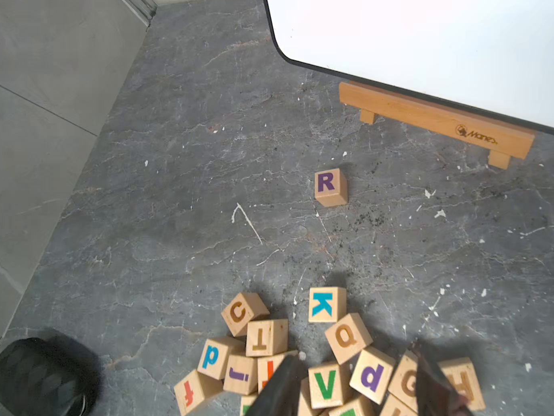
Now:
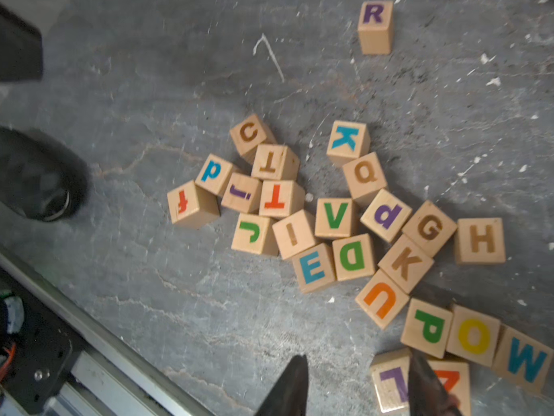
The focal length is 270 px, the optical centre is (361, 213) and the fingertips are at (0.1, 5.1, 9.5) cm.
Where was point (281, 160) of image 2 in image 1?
[270, 335]
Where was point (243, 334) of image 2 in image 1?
out of view
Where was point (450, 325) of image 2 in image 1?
out of view
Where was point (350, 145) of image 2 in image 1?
[327, 310]
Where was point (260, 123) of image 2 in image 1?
[246, 299]
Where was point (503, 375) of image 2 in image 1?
out of view
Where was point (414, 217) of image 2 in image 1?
[396, 375]
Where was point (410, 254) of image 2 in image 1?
[400, 415]
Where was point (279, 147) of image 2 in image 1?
[266, 323]
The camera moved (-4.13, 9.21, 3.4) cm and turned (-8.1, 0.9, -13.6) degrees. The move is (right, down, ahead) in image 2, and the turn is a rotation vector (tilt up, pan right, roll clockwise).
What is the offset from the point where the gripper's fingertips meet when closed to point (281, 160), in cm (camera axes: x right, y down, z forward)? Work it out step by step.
Match in image 1: (270, 335)
Lens distortion: small, but non-square pixels can throw off triangulation
Estimated depth ~ 23.7 cm
Right of the camera ~ -7.0 cm
Down from the camera ~ -4.3 cm
From the fingertips = (right, down, depth) - fingertips = (-7.0, -4.3, 23.7) - (0.1, 5.1, 9.5) = (-7.1, -9.4, 14.2) cm
Would the fingertips close on that exact spot? no
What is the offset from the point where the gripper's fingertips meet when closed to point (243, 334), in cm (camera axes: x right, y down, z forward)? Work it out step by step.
Match in image 1: out of view, so can't triangulate
Estimated depth ~ 24.2 cm
Right of the camera ~ -10.6 cm
Down from the camera ~ 10.1 cm
From the fingertips = (right, down, depth) - fingertips = (-10.6, 10.1, 24.2) - (0.1, 5.1, 9.5) = (-10.7, 5.0, 14.7) cm
Would the fingertips close on that exact spot? no
